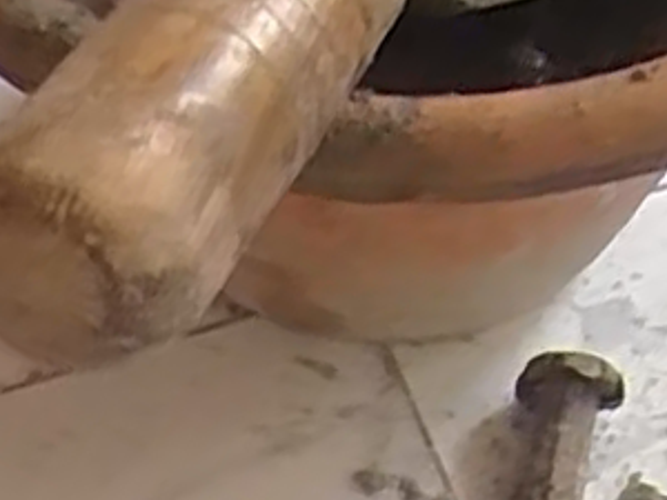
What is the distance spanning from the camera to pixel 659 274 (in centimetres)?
41.6

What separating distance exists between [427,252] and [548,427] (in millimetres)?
74

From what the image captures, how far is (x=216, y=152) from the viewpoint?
177 millimetres

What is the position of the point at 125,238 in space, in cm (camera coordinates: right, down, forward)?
(-2.4, -0.1, 16.4)

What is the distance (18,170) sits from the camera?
0.167 metres

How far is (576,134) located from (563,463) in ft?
0.495

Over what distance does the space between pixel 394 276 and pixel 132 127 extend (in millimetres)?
175

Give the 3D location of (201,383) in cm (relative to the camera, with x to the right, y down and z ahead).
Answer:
(-3.7, 3.8, 39.4)

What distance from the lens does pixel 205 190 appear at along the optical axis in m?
0.173

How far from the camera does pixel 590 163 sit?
0.238 m

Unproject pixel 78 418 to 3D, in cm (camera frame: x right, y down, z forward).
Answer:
(-7.0, 4.6, 38.2)

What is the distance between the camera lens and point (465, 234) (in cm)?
31.8

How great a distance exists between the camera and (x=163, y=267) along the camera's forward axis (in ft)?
0.550

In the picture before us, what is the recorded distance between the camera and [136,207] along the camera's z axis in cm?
16.6

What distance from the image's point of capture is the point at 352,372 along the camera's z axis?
394mm
